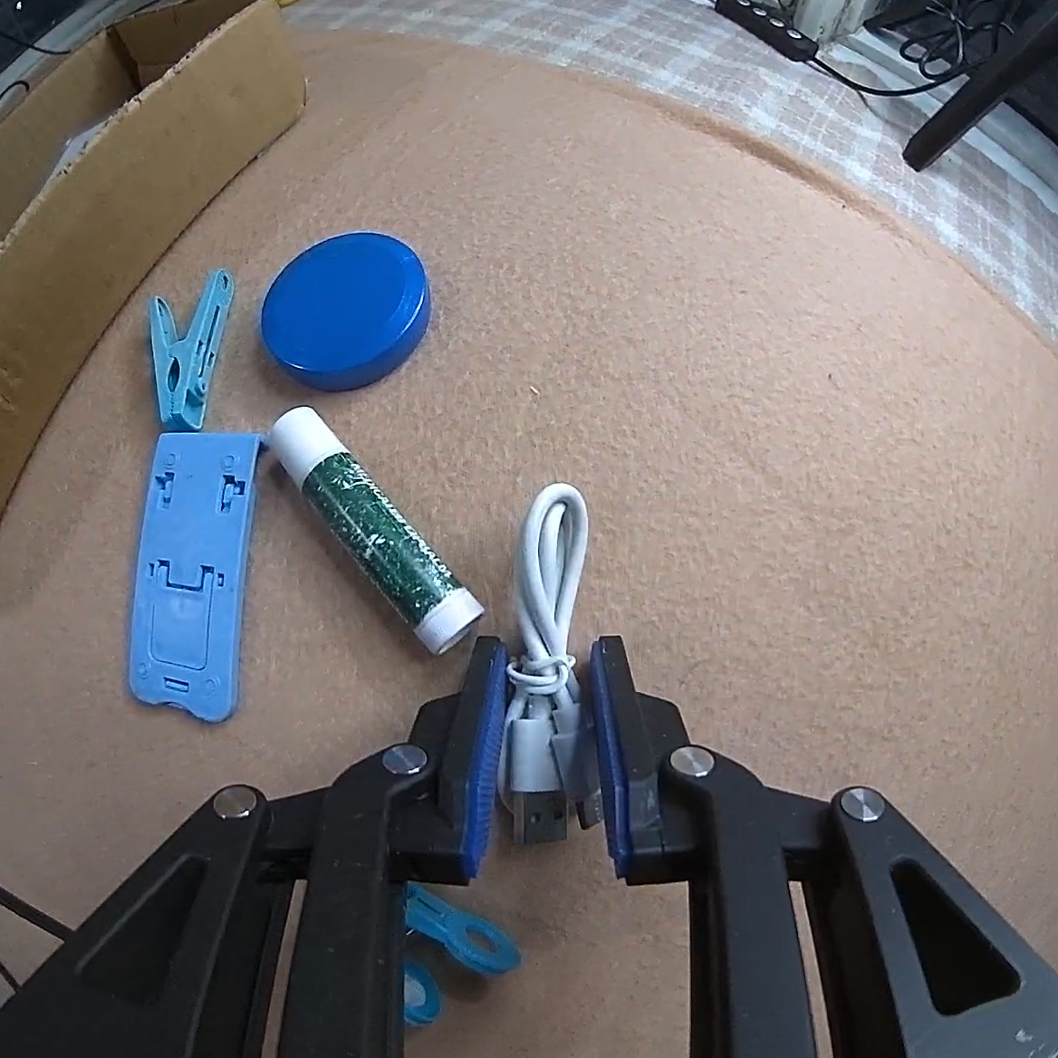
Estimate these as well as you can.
Input: What's the depth of the glue stick at column 380, row 540 in this frame?
Options: 4.4 centimeters | 12.0 centimeters | 7.3 centimeters | 20.0 centimeters
Output: 12.0 centimeters
Input: How far away from the viewer does the blue round lid at column 345, row 312 sit?
Options: 4.3 centimeters | 9.4 centimeters | 13.9 centimeters | 6.4 centimeters
Output: 13.9 centimeters
Input: how far apart the glue stick at column 380, row 540 and the blue round lid at column 345, row 312
Options: 0.7 centimeters | 6.6 centimeters | 3.1 centimeters | 1.4 centimeters
Output: 6.6 centimeters
Input: How far should the jaws open to grab the glue stick at column 380, row 540? Measure in centimeters.
Output: 1.4 centimeters
